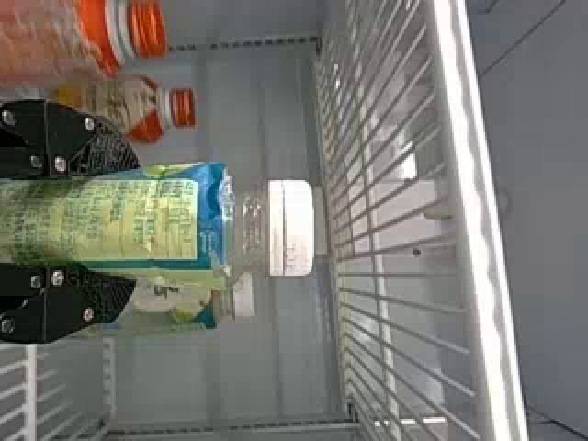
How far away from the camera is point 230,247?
14.8 centimetres

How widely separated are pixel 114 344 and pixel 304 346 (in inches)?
9.23

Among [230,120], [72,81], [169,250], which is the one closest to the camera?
[169,250]

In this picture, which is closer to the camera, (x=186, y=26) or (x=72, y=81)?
(x=72, y=81)

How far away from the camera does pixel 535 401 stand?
1.481ft

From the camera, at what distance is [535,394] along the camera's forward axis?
0.451m

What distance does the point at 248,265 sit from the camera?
0.504 ft

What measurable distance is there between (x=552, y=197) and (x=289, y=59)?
34.7 cm

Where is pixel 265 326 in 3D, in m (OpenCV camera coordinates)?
(-0.037, 0.133, 0.499)

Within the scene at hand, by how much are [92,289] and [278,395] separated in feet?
1.299

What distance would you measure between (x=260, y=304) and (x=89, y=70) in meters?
0.334

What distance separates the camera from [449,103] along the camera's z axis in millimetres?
167

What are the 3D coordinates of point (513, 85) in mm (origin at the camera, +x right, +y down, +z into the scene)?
(237, -147, 450)

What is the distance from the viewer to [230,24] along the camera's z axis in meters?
0.467

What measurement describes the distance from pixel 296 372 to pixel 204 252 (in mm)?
396

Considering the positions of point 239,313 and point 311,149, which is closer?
point 239,313

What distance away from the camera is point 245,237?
0.151 m

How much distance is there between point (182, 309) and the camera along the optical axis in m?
0.318

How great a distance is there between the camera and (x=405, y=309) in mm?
509

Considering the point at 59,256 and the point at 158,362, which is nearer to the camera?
the point at 59,256

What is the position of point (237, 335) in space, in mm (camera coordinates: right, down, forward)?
(-71, 144, 495)

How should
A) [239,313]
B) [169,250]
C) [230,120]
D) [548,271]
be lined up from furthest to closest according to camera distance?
[230,120] > [548,271] > [239,313] > [169,250]

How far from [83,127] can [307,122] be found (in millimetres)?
410
